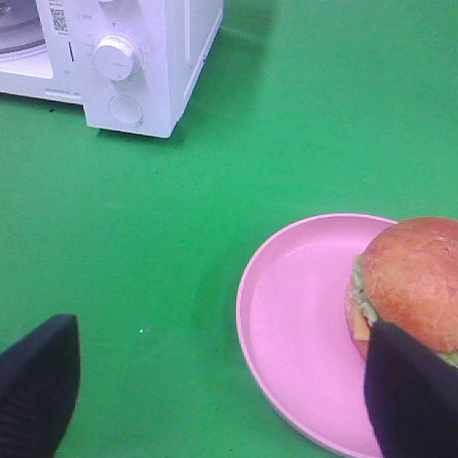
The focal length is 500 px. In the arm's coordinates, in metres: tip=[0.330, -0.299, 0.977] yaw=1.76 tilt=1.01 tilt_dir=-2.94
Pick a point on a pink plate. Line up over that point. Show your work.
Pink plate: pixel (308, 332)
Going straight down, the gripper lands: below the image
Gap right in the image ≈ 0.063 m
Gap up in the image ≈ 0.116 m
Image right, in the arm's axes = (cos(yaw), sin(yaw)) = (cos(1.76), sin(1.76)) = (-0.188, 0.982)
Image up, in the arm's axes = (-sin(yaw), cos(yaw)) = (-0.982, -0.188)
Move = gap right * image right + gap up * image up = 0.063 * (-0.188, 0.982) + 0.116 * (-0.982, -0.188) = (-0.126, 0.040) m
Target = tip + move = (0.330, -0.299) + (-0.126, 0.040) = (0.204, -0.259) m
Length of the move = sqrt((-0.126)^2 + 0.040^2) = 0.132 m
Lined up to begin with (within 0.02 m)? 0.132 >= 0.02, so no
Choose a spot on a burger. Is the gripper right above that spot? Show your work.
Burger: pixel (436, 292)
Going straight down, the gripper lands: below the image
Gap right in the image ≈ 0.121 m
Gap up in the image ≈ 0.094 m
Image right, in the arm's axes = (cos(yaw), sin(yaw)) = (cos(1.76), sin(1.76)) = (-0.188, 0.982)
Image up, in the arm's axes = (-sin(yaw), cos(yaw)) = (-0.982, -0.188)
Move = gap right * image right + gap up * image up = 0.121 * (-0.188, 0.982) + 0.094 * (-0.982, -0.188) = (-0.115, 0.101) m
Target = tip + move = (0.330, -0.299) + (-0.115, 0.101) = (0.215, -0.198) m
Length of the move = sqrt((-0.115)^2 + 0.101^2) = 0.153 m
Lined up (within 0.02 m)? 0.153 >= 0.02, so no
